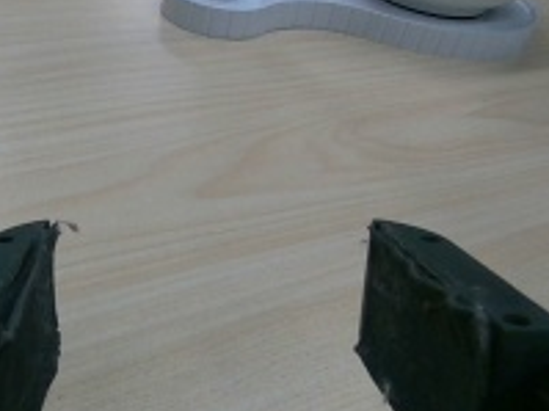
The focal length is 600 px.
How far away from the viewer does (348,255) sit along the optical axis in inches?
7.82

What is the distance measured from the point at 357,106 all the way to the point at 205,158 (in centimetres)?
9.2

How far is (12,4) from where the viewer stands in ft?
0.947

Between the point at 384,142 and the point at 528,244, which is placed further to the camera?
the point at 384,142

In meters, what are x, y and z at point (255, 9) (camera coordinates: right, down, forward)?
(-0.011, -0.100, 0.312)

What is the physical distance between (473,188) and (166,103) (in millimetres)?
125

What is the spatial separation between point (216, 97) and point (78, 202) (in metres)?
0.095

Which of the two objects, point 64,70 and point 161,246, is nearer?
point 161,246

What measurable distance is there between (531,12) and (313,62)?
170 mm

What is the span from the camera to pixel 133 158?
0.210 meters

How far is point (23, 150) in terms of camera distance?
0.650ft

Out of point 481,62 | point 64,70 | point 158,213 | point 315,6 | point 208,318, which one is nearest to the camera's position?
point 208,318

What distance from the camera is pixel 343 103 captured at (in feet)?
0.931

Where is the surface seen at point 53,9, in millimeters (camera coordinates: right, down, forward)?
(-112, -101, 293)

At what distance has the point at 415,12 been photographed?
1.188ft

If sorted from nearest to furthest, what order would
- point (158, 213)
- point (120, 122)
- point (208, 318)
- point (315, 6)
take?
1. point (208, 318)
2. point (158, 213)
3. point (120, 122)
4. point (315, 6)

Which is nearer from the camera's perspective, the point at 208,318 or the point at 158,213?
the point at 208,318

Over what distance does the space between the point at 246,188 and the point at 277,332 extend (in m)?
0.064

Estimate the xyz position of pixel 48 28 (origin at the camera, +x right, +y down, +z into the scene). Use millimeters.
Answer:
(-108, -85, 275)

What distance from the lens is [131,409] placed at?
0.134m

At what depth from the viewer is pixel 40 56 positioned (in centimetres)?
25.3

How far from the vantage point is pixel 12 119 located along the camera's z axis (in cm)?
21.1

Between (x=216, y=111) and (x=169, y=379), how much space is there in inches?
5.32
